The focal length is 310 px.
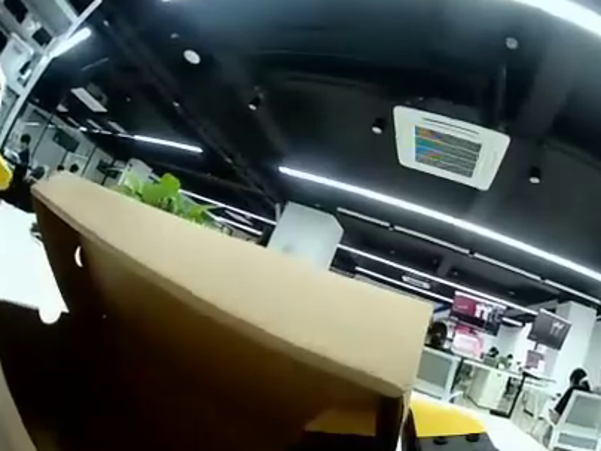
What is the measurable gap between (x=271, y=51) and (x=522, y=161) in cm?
248.4

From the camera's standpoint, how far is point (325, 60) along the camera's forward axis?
241.2cm

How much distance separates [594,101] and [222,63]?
3.33m

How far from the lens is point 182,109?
4.17 metres

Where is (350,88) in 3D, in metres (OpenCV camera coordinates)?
(0.380, -1.229, 2.597)

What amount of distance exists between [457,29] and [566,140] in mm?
1260

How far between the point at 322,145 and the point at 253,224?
271.4 centimetres

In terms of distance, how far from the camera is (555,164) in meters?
2.02

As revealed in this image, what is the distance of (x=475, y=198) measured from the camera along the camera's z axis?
125.02 inches

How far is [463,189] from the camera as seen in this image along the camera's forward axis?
3.15 metres

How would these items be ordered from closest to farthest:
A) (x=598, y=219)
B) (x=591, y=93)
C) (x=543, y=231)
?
(x=591, y=93), (x=598, y=219), (x=543, y=231)

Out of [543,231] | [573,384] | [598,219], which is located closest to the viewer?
[573,384]

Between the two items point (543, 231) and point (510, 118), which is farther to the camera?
point (543, 231)

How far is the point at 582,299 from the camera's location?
378.5cm

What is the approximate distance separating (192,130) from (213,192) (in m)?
1.55

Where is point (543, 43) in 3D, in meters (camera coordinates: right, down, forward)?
(1.357, -1.205, 1.252)

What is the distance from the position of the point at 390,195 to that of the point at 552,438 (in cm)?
345.8

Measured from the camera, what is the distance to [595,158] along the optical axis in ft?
5.46

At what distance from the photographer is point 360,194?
4.33m

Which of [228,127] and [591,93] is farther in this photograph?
[228,127]

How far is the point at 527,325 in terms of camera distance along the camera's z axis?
13.983 ft

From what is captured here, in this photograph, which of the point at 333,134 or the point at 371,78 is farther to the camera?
the point at 333,134

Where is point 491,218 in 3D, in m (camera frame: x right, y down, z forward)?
(2.326, -0.137, 3.349)
